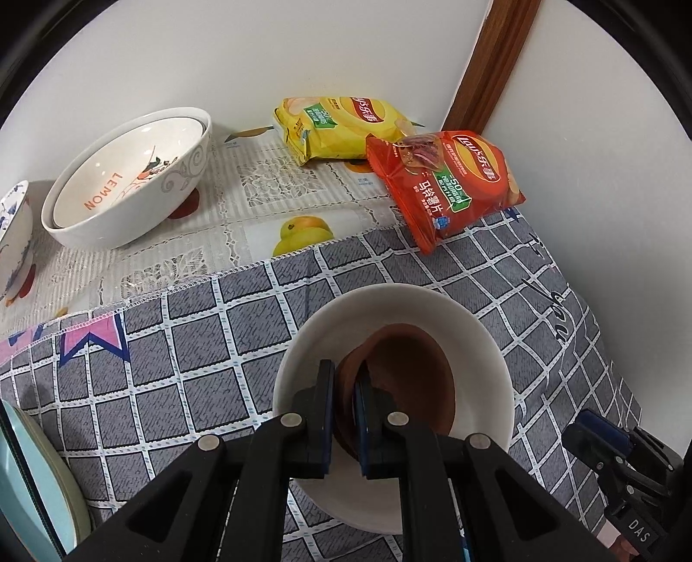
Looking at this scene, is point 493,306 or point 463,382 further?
point 493,306

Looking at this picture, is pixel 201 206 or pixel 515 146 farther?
pixel 515 146

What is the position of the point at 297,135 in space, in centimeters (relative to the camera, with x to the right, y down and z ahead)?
(-4.5, -17.0, 23.3)

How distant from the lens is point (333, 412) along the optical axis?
9.1 centimetres

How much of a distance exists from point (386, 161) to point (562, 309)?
233 mm

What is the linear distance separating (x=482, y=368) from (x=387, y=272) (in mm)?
105

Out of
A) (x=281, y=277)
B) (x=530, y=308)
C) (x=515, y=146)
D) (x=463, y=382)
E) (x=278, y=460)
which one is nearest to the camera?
(x=278, y=460)

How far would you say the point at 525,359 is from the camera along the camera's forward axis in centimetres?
18.0

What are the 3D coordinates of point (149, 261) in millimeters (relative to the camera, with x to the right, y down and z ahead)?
(-156, -32, 174)

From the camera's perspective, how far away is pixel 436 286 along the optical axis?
0.21 m

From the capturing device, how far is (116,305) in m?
0.15

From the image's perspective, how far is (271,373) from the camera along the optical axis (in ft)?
0.52

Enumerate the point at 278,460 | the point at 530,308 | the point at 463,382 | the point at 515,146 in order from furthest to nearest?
the point at 515,146
the point at 530,308
the point at 463,382
the point at 278,460

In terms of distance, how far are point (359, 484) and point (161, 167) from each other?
340 mm

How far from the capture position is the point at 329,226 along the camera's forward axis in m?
0.22

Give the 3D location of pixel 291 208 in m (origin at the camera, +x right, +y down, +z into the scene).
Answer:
(-0.046, -0.084, 0.230)

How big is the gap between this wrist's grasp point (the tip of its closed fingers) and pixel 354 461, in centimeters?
4.8

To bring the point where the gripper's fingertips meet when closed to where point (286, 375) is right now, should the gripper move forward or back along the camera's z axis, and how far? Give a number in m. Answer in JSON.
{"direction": "back", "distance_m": 0.024}

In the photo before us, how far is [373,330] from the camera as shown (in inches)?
5.62

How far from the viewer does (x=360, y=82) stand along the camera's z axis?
299 millimetres

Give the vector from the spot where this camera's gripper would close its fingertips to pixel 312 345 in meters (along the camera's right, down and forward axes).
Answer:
(-0.013, -0.014, -0.009)

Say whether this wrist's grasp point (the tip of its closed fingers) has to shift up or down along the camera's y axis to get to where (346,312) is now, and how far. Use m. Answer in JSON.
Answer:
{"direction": "up", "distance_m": 0.029}

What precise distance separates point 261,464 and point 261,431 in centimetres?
1.5

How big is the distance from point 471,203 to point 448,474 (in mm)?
224

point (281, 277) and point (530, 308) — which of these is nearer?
point (281, 277)

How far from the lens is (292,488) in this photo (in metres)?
0.13

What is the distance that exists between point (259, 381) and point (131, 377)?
0.319 ft
